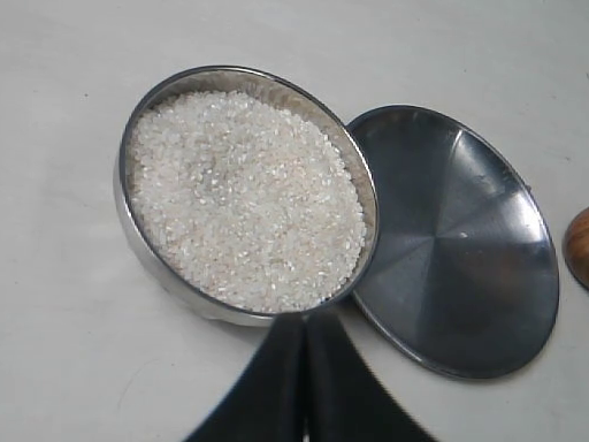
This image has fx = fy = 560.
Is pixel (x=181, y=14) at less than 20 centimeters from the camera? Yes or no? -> no
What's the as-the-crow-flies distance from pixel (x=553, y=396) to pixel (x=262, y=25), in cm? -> Somewhere around 33.1 centimeters.
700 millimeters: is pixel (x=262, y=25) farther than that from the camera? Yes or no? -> no
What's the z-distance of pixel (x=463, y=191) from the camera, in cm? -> The depth is 43.1 centimeters.
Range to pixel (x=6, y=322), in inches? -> It's about 10.2 inches away.
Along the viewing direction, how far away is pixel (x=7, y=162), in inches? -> Estimated at 11.4 inches.
